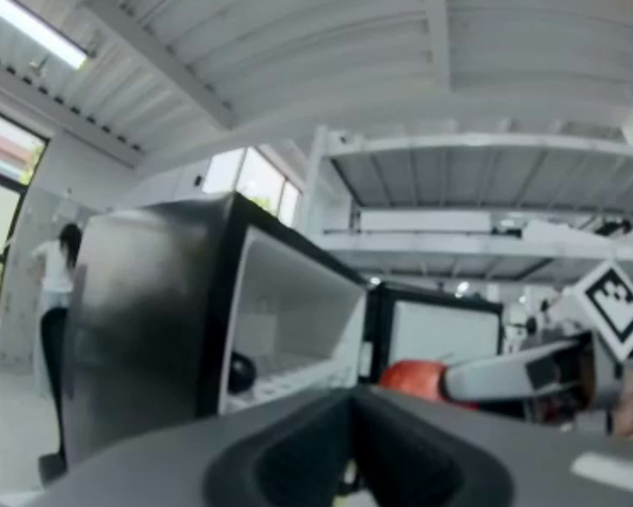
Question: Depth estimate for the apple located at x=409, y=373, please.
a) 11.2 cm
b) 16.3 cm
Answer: b

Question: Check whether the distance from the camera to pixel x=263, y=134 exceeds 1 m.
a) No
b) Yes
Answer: b

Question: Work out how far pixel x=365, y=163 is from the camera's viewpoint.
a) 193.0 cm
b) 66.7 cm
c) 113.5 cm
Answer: c

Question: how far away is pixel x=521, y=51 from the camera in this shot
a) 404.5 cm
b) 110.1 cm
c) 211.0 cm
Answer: b

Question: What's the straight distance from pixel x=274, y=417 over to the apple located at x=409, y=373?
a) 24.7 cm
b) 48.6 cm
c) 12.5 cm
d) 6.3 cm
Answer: c

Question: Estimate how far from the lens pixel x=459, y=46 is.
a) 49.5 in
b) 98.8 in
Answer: a

